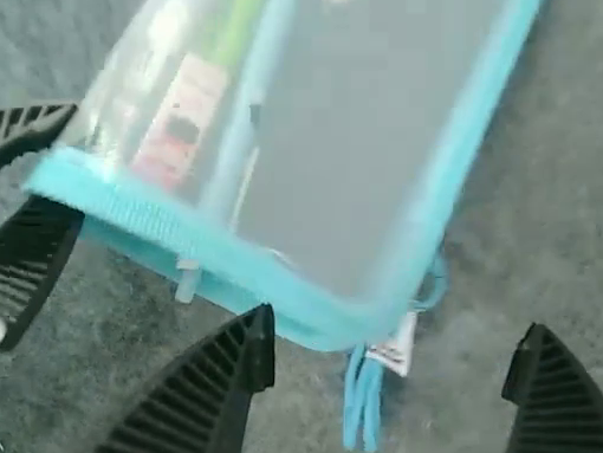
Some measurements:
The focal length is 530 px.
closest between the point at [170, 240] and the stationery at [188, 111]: the point at [170, 240]
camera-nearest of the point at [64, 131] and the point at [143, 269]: the point at [64, 131]
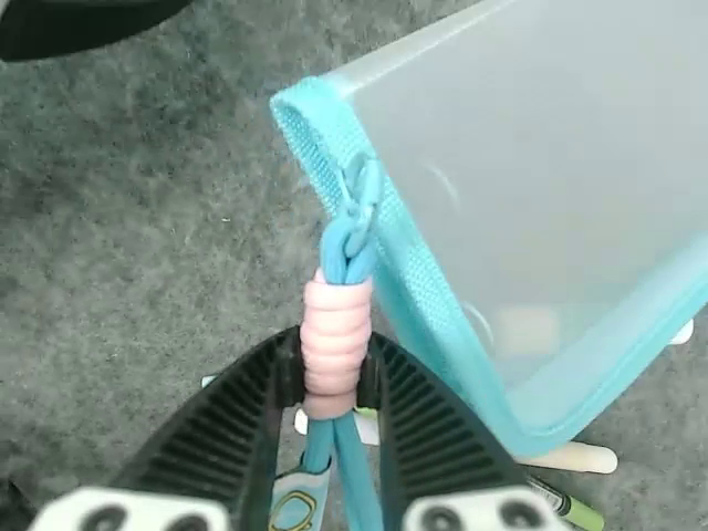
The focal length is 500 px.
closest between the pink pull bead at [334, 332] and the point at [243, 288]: the pink pull bead at [334, 332]
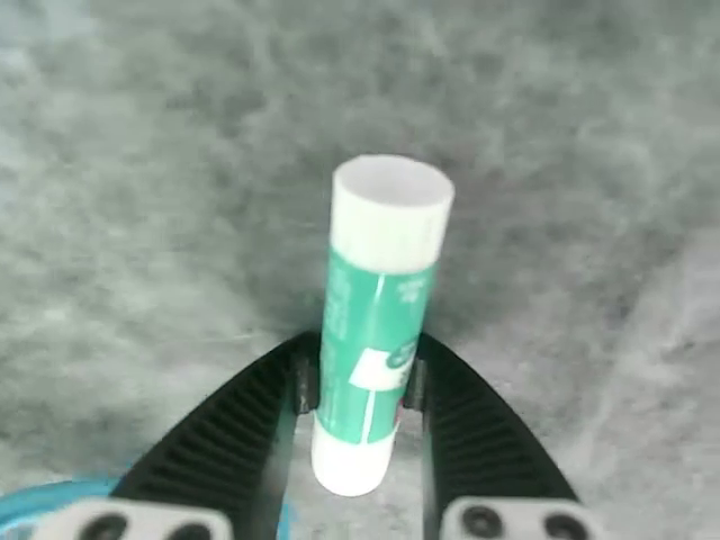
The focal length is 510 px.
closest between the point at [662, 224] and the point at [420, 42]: the point at [420, 42]
